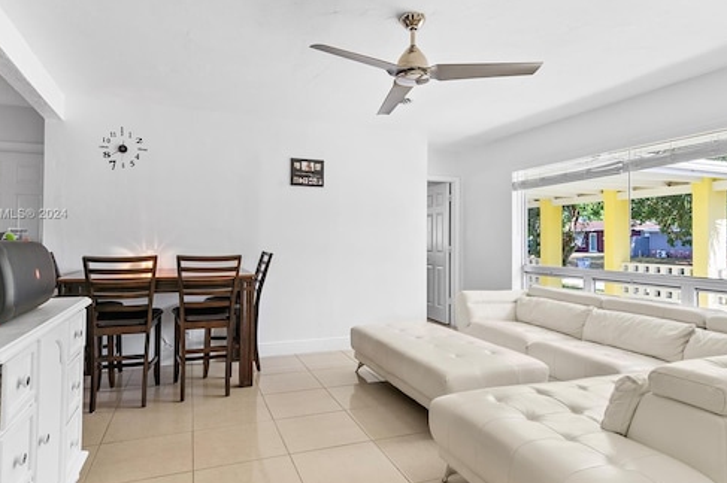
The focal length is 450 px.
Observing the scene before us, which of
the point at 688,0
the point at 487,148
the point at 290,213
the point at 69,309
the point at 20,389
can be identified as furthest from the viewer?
the point at 487,148

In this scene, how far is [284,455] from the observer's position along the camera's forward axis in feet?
8.32

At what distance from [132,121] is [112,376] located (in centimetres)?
224

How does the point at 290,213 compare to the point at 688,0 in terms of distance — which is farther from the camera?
the point at 290,213

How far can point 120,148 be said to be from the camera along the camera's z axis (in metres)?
4.07

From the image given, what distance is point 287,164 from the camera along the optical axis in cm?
469

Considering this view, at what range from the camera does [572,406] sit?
2118 mm

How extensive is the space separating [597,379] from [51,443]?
2.57 meters

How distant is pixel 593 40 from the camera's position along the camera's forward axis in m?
2.86

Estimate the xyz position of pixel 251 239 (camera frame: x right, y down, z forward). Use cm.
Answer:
(-114, -3, 457)

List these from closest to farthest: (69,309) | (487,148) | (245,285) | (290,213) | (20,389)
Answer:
(20,389) → (69,309) → (245,285) → (290,213) → (487,148)

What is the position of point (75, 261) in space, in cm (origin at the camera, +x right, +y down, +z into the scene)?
(-256, 17, 399)

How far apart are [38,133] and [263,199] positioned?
89.0 inches

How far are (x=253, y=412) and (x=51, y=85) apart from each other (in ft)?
9.68

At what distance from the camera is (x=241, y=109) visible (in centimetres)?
434

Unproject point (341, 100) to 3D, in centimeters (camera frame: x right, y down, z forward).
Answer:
(-21, -130, 407)

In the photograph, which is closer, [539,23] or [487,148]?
[539,23]

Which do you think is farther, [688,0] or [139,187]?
[139,187]

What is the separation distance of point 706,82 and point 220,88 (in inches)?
151

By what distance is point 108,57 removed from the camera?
310cm

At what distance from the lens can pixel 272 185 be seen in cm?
464

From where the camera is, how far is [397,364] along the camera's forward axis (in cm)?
317

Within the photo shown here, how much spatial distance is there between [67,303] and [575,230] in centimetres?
460
